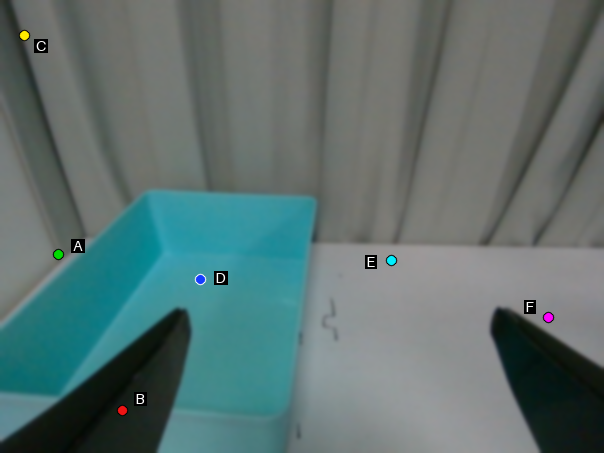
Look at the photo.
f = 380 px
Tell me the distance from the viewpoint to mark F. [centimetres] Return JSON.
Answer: {"estimate_cm": 46.6}
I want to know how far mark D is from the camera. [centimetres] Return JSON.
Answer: {"estimate_cm": 51.3}
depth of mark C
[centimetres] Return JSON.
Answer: {"estimate_cm": 44.2}
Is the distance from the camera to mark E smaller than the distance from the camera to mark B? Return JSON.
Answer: {"estimate": false}
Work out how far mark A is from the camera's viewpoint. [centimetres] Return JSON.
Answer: {"estimate_cm": 54.8}
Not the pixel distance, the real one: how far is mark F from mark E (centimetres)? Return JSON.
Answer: {"estimate_cm": 20.9}
